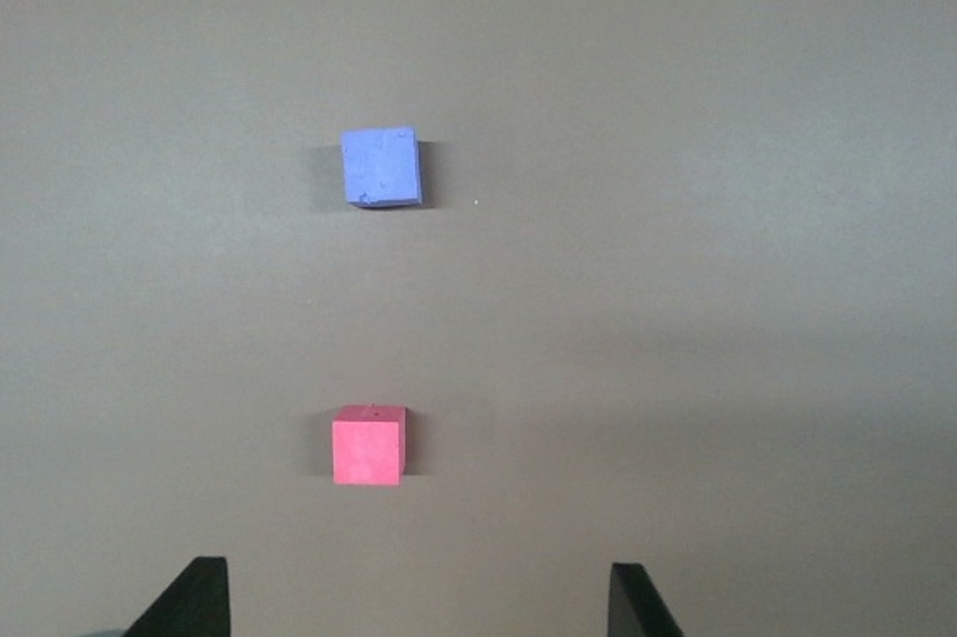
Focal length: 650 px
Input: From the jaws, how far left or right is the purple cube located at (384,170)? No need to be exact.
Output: Left by 5 centimeters
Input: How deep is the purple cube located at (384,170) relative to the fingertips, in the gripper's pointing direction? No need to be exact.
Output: 39 centimeters
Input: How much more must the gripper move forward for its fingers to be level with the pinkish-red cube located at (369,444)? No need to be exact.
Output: 41 centimeters
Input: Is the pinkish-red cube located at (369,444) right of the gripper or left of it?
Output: Left
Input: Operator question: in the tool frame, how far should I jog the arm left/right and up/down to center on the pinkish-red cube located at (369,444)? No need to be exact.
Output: Left by 7 centimeters, down by 5 centimeters
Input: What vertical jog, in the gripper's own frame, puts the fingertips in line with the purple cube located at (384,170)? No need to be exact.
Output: Up by 18 centimeters
